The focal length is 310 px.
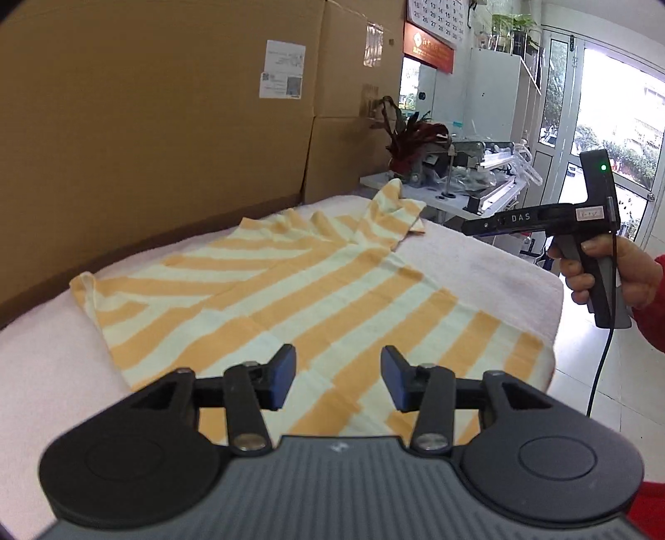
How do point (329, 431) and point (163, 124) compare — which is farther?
point (163, 124)

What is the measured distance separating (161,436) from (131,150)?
13.61 inches

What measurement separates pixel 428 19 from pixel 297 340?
0.844 m

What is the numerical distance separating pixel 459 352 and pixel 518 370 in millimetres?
58

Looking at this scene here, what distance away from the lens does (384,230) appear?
429 millimetres

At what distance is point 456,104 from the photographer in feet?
3.050

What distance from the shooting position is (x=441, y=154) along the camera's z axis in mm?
608

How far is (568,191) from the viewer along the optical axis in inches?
66.27

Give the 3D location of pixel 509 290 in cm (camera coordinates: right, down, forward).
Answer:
(20.1, 1.7, 33.4)

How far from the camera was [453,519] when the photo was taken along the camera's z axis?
0.120 ft

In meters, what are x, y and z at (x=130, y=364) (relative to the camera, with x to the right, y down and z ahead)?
(-0.163, 0.068, 0.191)

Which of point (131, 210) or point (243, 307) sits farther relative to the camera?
point (131, 210)

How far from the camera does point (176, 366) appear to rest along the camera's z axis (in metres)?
0.198

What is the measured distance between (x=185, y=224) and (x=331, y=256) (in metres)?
0.211

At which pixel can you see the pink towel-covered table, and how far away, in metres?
[478, 266], 0.374 metres

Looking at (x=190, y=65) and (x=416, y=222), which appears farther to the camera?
(x=416, y=222)

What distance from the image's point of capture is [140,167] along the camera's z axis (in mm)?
292

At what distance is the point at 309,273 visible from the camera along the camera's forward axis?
32.8 cm
